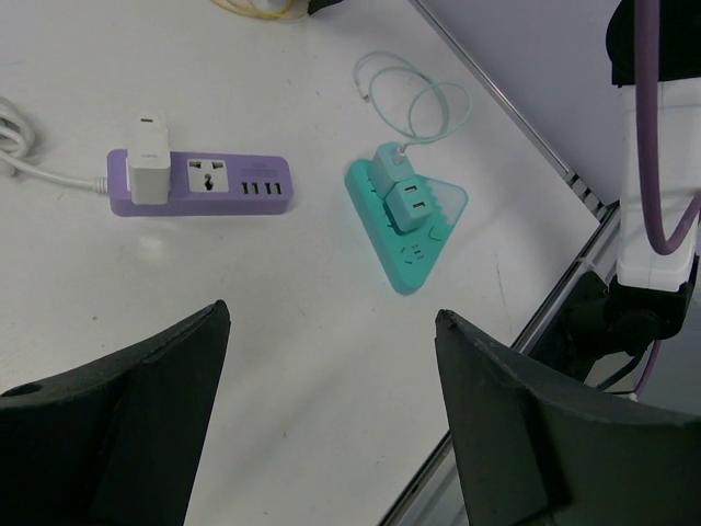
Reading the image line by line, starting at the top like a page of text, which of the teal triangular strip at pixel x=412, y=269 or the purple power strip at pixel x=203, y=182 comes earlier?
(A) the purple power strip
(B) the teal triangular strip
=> A
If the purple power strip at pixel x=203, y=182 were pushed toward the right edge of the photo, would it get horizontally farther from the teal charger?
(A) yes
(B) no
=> B
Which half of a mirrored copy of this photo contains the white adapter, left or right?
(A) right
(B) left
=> A
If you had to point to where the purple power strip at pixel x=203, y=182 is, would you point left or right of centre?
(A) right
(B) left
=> B
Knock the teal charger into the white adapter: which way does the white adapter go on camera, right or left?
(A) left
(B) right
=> A
